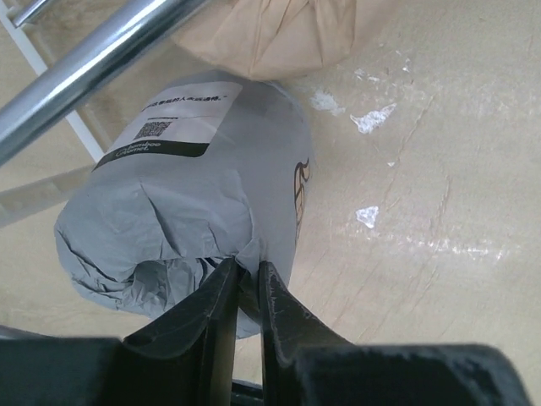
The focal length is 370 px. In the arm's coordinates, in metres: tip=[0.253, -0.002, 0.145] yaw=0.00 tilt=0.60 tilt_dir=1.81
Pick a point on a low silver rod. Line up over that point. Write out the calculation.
Low silver rod: at (147, 19)
Where the gripper would land: (286, 191)
Error right in the picture ≈ -0.011 m
Error up in the picture ≈ 0.080 m
Picture right, in the arm's axes = (cos(yaw), sin(yaw)) = (cos(0.00), sin(0.00)) = (1.000, 0.000)
Picture up, in the arm's axes = (-sin(yaw), cos(yaw)) = (0.000, 1.000)
Move = error right · picture right + error up · picture up = -0.011 · (1.000, 0.000) + 0.080 · (0.000, 1.000) = (-0.011, 0.080) m
Goal = tip + move = (0.253, -0.002) + (-0.011, 0.080) = (0.242, 0.078) m
Distance to move = √((-0.011)² + 0.080²) = 0.081 m
Lined up already (within 0.02 m)? 0.081 ≥ 0.02, so no
